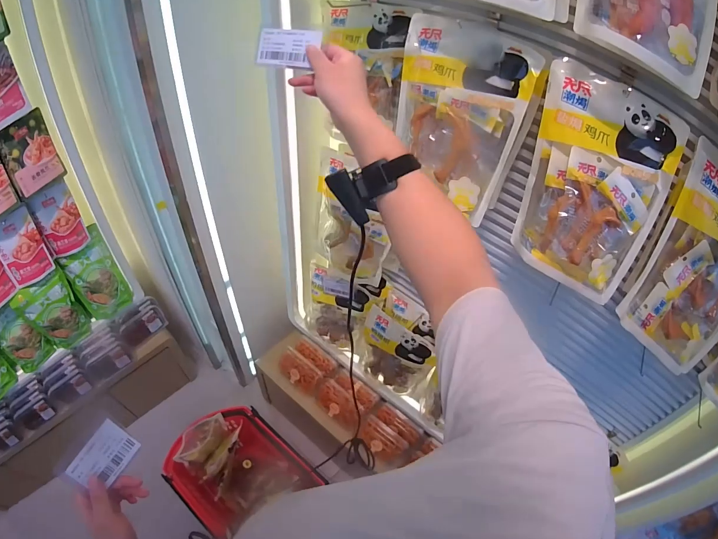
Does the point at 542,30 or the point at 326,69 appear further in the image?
the point at 542,30

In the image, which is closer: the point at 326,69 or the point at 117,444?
the point at 117,444

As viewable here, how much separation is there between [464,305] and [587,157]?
11.38 inches

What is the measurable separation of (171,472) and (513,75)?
52.60 inches

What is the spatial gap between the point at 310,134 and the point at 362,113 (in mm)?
455

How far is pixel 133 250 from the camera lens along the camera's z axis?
136.7cm

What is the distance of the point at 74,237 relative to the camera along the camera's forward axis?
3.076 feet

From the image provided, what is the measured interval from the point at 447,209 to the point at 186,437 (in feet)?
3.29

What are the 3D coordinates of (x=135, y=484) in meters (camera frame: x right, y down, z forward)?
(-0.234, 0.248, 0.297)

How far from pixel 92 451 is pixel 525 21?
81.7 cm

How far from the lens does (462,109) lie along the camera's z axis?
47.8 cm

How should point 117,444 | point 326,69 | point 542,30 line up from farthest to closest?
point 542,30 → point 326,69 → point 117,444

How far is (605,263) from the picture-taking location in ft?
1.41

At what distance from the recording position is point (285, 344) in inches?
48.55

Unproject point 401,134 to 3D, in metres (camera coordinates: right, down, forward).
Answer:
(0.077, -0.225, 0.583)

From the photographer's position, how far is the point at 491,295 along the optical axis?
330mm

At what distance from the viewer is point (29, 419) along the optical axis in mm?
876

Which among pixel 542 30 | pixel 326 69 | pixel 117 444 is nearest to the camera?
pixel 117 444

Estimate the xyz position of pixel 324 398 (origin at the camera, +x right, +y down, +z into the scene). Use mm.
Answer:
(-100, 413, 1118)

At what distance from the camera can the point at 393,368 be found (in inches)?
38.56

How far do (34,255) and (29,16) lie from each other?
74.2 centimetres

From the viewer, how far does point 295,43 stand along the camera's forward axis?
0.40 m
